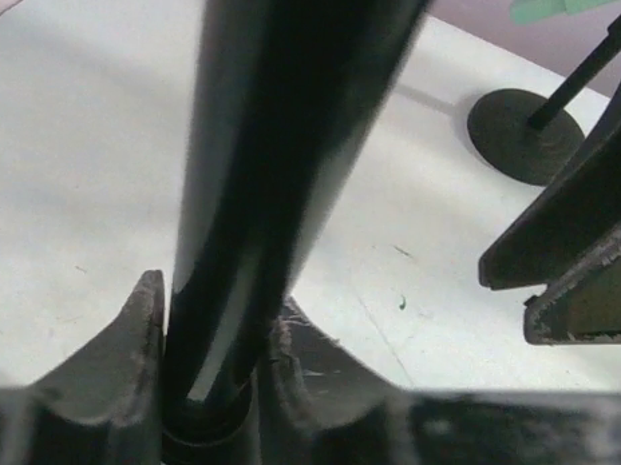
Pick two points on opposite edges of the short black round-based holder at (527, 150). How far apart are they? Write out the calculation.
Real span: about 7.8 cm
Edges: (495, 168), (545, 100)
Apparent span = sqrt((545 - 495)^2 + (168 - 100)^2) = 84 px
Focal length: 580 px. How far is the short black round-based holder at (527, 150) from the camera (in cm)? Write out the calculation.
Distance from the camera = focal length * real span / apparent span = 580 * 7.8 / 84 = 53.9 cm
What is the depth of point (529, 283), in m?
0.214
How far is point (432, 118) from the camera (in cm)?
55.0
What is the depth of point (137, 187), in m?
0.459
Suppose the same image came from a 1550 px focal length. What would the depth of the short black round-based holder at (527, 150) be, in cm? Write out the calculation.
Distance from the camera = focal length * real span / apparent span = 1550 * 7.8 / 84 = 143.9 cm
